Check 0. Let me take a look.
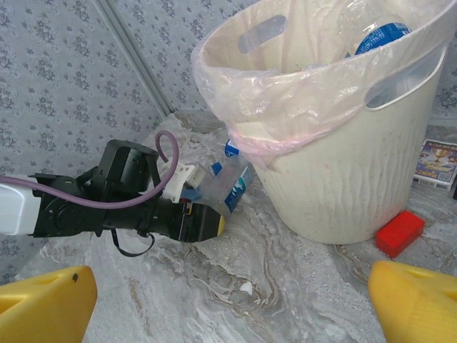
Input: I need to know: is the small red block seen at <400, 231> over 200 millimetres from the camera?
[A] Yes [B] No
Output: [A]
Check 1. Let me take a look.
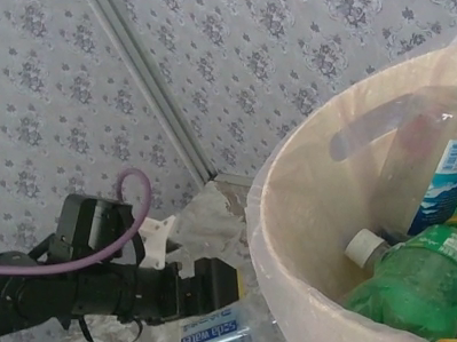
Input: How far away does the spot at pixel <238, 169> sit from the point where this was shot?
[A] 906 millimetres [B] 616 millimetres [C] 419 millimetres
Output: [A]
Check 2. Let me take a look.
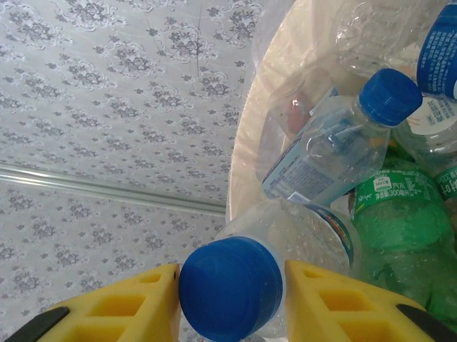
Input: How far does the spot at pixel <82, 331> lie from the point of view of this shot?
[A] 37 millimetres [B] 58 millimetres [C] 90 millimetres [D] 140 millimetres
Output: [B]
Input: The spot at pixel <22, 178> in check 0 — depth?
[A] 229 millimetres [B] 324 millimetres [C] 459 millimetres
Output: [B]
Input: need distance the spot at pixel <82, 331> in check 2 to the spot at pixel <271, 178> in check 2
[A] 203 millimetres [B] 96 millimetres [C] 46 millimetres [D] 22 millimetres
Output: [A]
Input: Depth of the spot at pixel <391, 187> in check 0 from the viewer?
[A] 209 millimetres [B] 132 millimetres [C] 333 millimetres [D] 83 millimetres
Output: [C]
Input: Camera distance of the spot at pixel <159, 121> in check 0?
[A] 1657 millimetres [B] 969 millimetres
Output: [B]
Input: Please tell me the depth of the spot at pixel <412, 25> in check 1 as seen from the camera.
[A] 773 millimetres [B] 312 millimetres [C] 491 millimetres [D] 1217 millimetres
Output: [C]
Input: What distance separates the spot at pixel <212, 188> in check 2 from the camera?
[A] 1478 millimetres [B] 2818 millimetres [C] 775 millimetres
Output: [C]
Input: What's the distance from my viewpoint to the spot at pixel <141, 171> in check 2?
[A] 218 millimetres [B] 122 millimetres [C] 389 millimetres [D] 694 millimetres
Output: [D]
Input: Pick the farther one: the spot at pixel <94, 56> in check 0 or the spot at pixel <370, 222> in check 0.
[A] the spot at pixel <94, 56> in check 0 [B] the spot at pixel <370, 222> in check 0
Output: [A]
